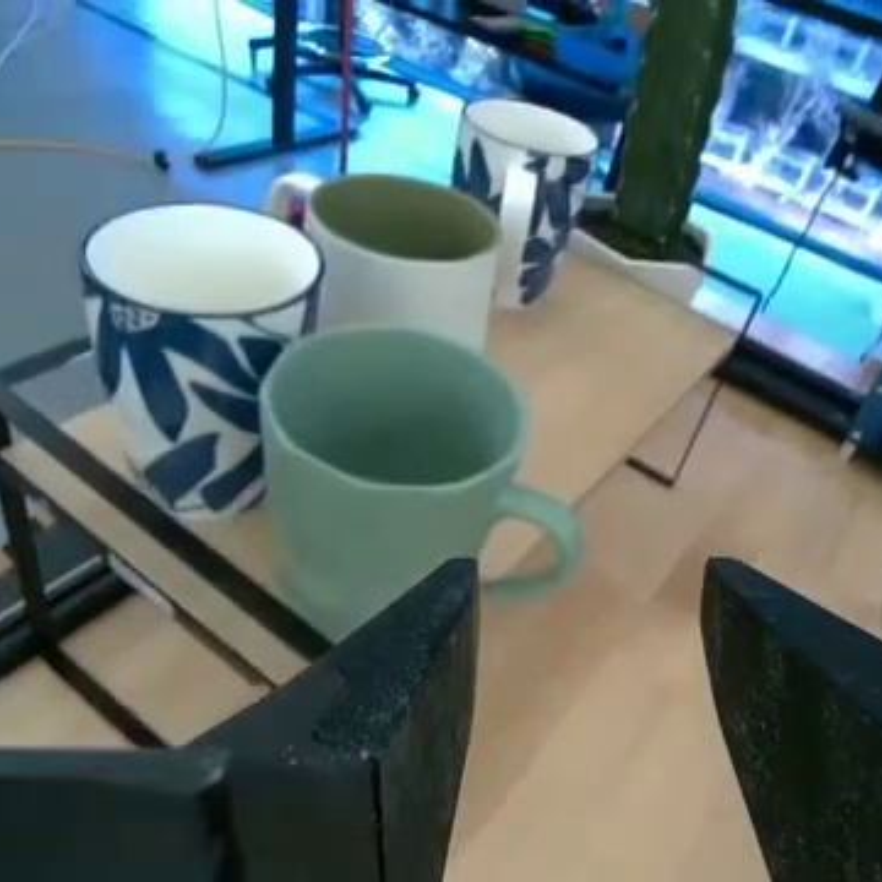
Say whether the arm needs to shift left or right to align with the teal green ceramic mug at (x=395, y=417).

Left

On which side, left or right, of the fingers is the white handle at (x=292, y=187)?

Left

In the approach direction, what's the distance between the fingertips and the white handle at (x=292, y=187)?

About 32.4 cm

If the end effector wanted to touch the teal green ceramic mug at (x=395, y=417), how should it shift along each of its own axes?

5.6 cm to the left; 3.6 cm down; 18.9 cm forward

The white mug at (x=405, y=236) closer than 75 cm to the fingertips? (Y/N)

Y

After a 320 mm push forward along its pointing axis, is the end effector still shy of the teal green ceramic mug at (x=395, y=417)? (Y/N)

N

